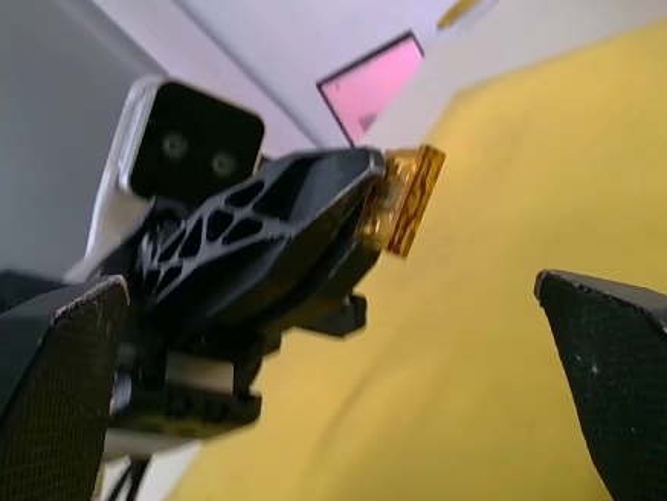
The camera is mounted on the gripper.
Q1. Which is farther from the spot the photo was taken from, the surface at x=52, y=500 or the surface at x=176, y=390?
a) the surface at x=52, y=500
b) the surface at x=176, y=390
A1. b

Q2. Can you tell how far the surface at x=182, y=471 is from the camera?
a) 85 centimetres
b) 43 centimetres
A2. b

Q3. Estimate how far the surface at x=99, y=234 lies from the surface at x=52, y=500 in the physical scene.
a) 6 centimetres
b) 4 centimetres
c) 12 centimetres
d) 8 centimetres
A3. c

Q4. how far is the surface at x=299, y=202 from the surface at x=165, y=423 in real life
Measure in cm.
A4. 7 centimetres.

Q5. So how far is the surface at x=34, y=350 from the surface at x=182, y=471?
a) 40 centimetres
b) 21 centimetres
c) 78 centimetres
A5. a

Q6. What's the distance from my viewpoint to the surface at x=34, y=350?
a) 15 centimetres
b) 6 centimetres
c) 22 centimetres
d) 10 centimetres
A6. b

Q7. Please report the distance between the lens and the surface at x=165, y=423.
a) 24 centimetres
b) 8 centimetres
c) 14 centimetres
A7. c

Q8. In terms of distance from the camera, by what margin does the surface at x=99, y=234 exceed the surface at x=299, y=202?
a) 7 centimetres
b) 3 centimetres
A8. a

